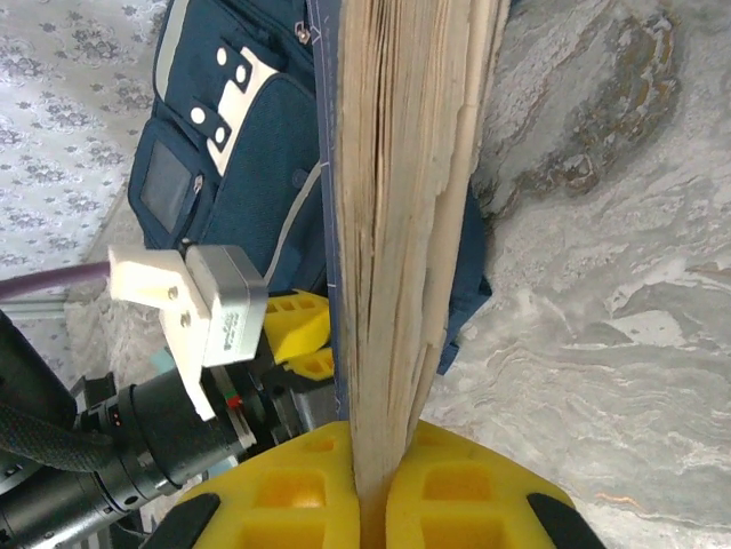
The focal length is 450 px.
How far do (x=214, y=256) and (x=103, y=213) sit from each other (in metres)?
0.723

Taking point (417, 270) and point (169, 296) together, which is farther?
point (169, 296)

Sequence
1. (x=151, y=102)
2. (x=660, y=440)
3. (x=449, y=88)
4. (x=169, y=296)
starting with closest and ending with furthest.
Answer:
(x=449, y=88)
(x=169, y=296)
(x=660, y=440)
(x=151, y=102)

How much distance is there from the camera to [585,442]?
0.870 feet

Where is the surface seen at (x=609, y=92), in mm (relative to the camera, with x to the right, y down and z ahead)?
(141, -106, 258)

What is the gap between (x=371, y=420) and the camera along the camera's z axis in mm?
67

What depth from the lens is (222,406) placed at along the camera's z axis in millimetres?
194

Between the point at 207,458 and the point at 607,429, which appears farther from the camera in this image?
the point at 607,429

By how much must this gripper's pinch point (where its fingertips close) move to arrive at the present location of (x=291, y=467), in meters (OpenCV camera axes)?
(-0.013, -0.004, -0.022)

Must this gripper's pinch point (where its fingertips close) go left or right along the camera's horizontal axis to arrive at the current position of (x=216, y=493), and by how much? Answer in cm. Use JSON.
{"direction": "left", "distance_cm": 2.3}

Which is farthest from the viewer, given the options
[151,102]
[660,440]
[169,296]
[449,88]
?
[151,102]

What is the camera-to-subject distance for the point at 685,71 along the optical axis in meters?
0.234

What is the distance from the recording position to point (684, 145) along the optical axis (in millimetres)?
235

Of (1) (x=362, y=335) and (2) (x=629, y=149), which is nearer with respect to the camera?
(1) (x=362, y=335)

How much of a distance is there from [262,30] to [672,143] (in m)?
0.294

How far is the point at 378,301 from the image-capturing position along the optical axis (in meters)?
0.065

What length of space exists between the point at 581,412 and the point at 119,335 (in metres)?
0.687

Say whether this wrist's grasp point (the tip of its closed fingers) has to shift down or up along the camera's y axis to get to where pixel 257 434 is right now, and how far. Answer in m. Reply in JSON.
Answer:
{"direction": "down", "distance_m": 0.037}

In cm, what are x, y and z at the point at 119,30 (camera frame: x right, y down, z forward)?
(-29.3, -28.7, 52.0)

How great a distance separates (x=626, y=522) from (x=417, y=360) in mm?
262

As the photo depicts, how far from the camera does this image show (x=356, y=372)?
0.067 m

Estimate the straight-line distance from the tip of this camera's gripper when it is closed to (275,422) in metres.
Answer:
0.120

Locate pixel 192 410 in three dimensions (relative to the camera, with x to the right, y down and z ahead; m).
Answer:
(-0.077, 0.060, 0.195)

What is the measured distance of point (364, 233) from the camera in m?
0.064

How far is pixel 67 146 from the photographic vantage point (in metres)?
0.627

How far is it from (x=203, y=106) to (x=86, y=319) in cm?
59.7

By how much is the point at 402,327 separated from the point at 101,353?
84.3cm
